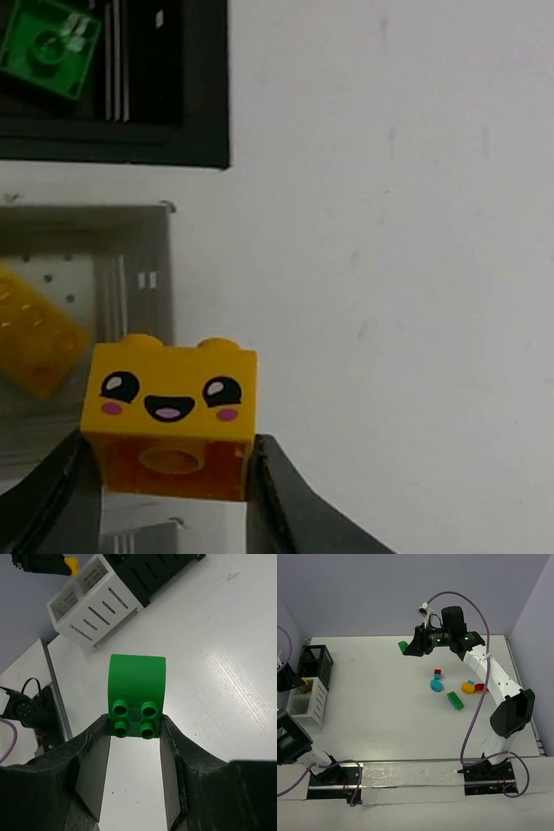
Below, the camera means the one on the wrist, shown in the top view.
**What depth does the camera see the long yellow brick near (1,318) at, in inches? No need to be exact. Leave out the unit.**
10

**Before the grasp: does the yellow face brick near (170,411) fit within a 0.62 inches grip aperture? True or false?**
False

